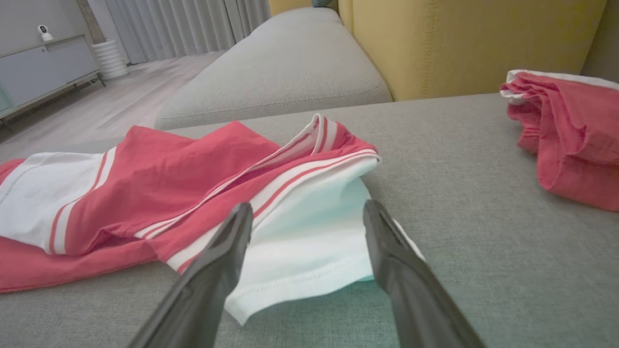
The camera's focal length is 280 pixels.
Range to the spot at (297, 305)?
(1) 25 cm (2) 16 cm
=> 2
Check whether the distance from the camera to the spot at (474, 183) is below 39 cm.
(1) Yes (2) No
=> 1
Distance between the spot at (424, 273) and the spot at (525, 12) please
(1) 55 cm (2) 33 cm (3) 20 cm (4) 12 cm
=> 1
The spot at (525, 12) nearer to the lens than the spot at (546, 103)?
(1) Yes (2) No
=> 2
